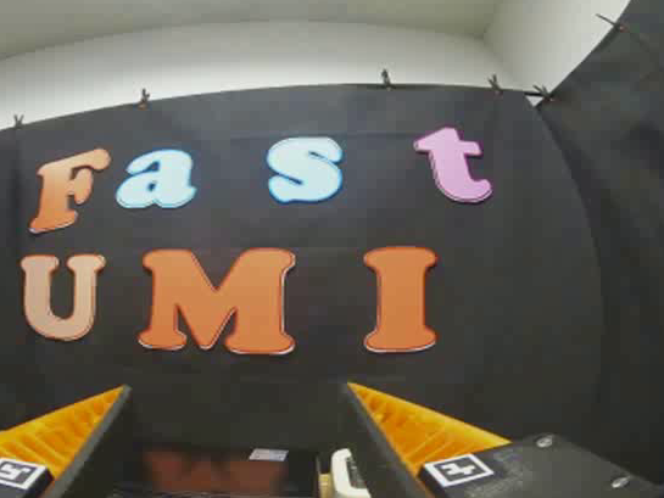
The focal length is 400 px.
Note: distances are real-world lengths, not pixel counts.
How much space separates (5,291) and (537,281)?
1535 mm

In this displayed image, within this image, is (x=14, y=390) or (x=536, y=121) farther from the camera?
(x=536, y=121)

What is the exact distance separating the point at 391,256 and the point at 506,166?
0.473 m

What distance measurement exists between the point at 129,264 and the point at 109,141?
0.473 meters

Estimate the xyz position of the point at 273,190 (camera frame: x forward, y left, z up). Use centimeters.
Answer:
(101.2, 14.7, 17.3)

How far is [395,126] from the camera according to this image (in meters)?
1.081

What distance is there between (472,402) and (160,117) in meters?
1.263

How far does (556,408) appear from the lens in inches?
34.63

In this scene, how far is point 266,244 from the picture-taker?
3.191ft

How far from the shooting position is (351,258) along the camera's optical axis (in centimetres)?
97.0

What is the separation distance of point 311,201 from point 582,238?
809 millimetres

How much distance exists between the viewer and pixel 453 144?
1.079 m

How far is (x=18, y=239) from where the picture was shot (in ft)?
3.127

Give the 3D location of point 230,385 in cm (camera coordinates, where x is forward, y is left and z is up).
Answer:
(87.8, 22.8, -37.5)

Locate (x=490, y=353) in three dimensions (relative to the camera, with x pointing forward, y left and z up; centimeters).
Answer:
(91.8, -40.9, -29.0)

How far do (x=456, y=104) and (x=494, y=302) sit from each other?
0.668m

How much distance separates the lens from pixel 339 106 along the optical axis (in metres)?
1.096

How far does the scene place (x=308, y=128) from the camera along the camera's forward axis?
107.0 centimetres

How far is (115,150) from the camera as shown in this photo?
104.3 centimetres
